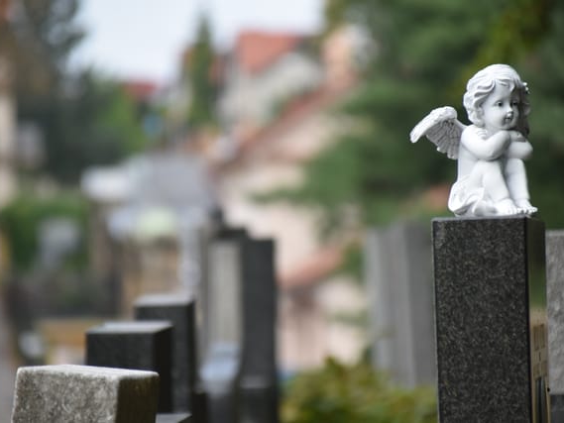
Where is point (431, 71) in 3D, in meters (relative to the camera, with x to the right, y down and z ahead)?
(2.28, -2.13, 36.95)

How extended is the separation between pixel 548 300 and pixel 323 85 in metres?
66.4

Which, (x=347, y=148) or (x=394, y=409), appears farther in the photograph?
(x=347, y=148)

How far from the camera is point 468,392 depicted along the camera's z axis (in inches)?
380

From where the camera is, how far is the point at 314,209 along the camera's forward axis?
4488 centimetres

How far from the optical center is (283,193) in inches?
1802

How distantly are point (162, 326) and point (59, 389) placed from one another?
332 centimetres

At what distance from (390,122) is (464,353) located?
28.9m

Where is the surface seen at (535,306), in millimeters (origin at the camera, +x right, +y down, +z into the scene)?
(1054, 395, 10094)

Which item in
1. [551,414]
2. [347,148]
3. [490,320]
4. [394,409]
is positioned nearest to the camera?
[490,320]

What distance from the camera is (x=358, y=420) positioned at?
17.1 meters

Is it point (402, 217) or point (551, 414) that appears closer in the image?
point (551, 414)

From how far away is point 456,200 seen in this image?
34.0 ft

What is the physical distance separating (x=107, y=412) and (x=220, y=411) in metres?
7.50

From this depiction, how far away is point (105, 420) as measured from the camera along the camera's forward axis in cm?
833

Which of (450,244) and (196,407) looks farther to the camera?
(196,407)

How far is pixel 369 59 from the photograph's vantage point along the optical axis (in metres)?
42.6

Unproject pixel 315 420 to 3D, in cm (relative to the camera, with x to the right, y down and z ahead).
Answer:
(24, 152, 1764)

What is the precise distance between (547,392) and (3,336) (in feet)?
133

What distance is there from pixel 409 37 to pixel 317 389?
18011mm

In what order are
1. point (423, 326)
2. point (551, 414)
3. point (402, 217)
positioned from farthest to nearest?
1. point (402, 217)
2. point (423, 326)
3. point (551, 414)

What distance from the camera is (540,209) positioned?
82.9ft

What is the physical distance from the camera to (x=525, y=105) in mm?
10608
